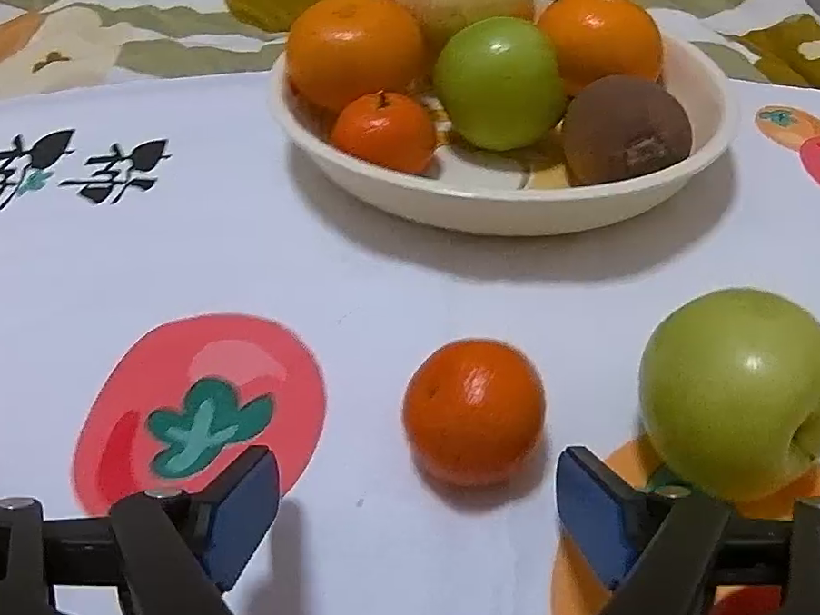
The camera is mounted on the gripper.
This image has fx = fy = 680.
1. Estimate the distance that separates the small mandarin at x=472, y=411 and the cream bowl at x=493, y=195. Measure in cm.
It comes to 7.6 centimetres.
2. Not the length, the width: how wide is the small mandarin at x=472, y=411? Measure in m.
It measures about 0.035 metres.
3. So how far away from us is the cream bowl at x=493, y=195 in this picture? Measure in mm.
Approximately 204 millimetres.
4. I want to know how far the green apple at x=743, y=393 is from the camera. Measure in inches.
About 5.5 inches.
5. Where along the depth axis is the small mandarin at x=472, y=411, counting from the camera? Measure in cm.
Around 15.6 centimetres.
